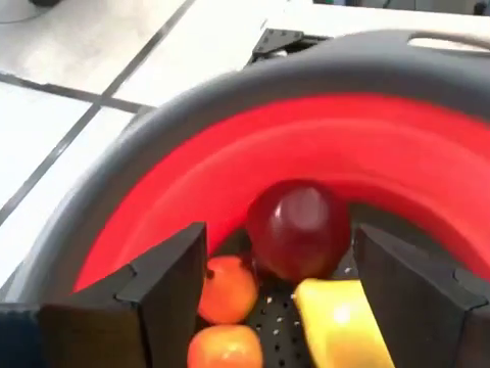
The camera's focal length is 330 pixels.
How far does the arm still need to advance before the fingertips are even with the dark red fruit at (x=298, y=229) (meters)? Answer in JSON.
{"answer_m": 0.029}
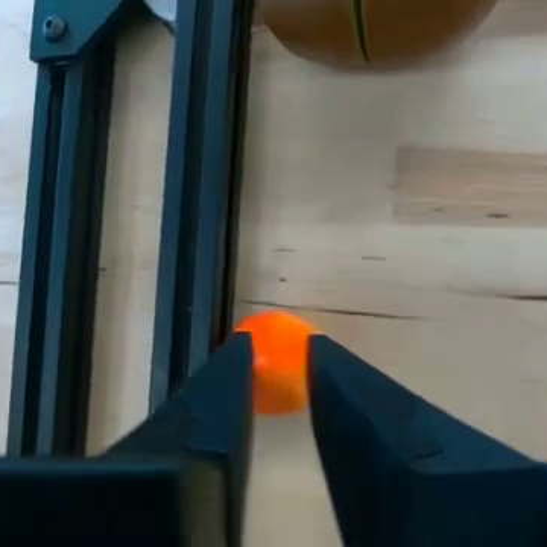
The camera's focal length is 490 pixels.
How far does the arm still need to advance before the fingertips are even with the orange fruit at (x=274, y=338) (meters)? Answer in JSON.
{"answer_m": 0.025}
